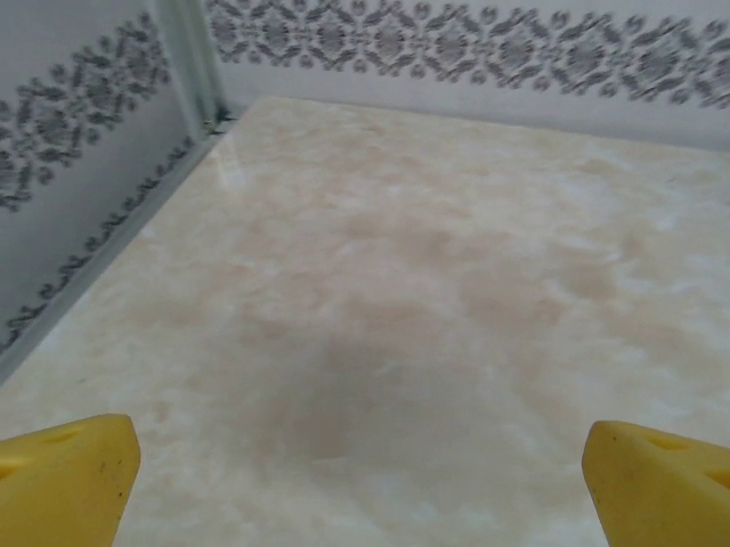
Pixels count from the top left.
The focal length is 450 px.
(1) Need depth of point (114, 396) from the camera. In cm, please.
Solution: Somewhere near 27.1 cm.
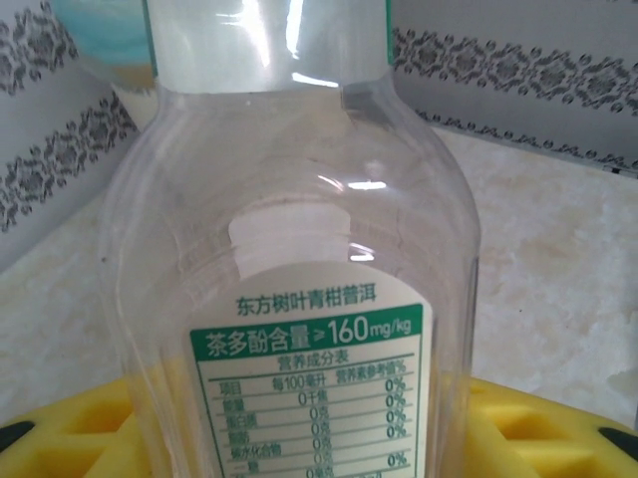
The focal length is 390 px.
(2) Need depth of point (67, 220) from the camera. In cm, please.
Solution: Somewhere near 57.3 cm.
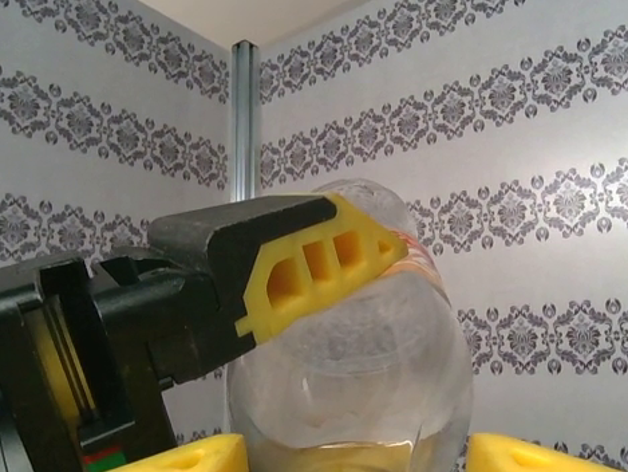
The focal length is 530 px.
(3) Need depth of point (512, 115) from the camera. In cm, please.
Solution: Somewhere near 56.6 cm.
